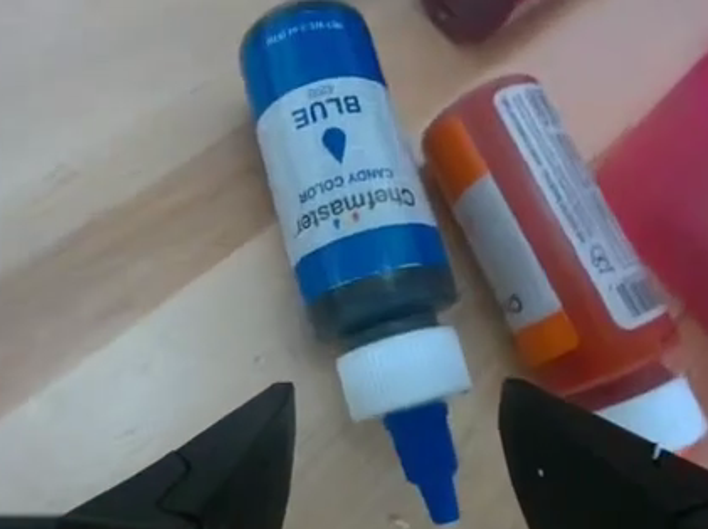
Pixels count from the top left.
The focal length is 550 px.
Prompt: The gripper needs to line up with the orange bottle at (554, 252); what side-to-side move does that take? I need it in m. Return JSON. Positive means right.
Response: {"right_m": 0.036}

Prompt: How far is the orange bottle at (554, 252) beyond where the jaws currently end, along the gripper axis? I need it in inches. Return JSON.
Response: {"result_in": 1.0}

